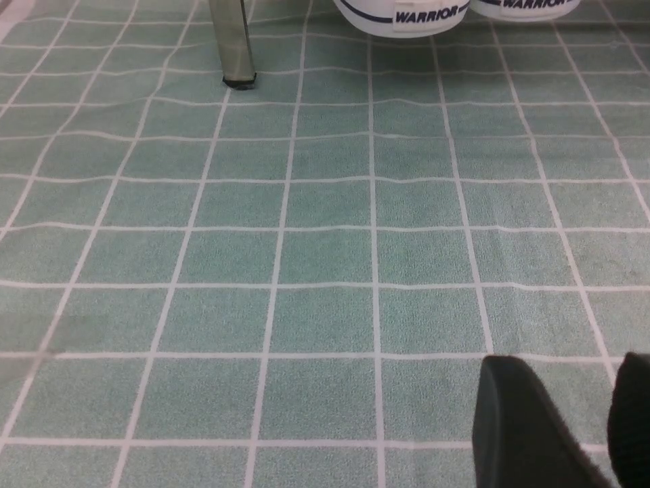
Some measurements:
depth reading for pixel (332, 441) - 232 mm.
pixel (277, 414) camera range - 241 mm.
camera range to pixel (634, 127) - 370 mm.
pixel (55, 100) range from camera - 413 mm.
